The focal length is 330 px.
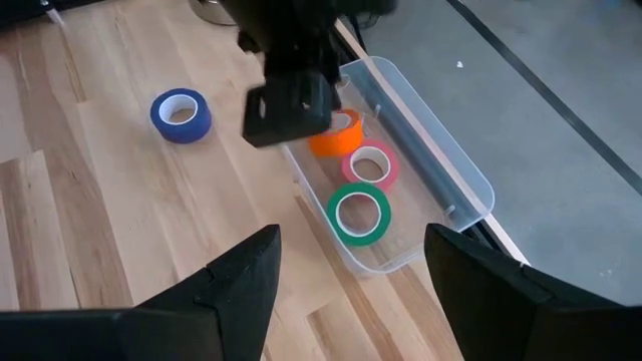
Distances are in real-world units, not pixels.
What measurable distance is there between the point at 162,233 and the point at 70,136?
0.550ft

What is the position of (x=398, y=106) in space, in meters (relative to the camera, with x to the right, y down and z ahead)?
(0.079, -0.082, 0.358)

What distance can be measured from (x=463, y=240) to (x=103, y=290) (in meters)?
0.336

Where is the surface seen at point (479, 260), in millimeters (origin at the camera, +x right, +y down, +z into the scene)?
(36, 19, 76)

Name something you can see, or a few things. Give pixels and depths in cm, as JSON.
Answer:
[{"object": "purple roll", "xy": [181, 113], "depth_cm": 38.3}, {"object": "table", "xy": [90, 212], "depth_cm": 33.1}]

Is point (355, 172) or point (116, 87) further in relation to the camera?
point (116, 87)

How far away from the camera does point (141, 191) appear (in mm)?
345

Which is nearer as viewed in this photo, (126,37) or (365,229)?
(365,229)

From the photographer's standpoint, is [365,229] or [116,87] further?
[116,87]

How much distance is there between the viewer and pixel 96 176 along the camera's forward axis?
348 mm

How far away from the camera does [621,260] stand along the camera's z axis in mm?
1248

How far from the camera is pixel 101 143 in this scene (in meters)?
0.366

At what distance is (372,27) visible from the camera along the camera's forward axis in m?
1.716

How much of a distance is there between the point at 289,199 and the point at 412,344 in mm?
186

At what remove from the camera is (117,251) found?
1.038ft

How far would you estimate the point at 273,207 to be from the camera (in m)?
0.347

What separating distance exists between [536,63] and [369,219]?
5.995ft

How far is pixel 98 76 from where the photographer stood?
40.5 centimetres
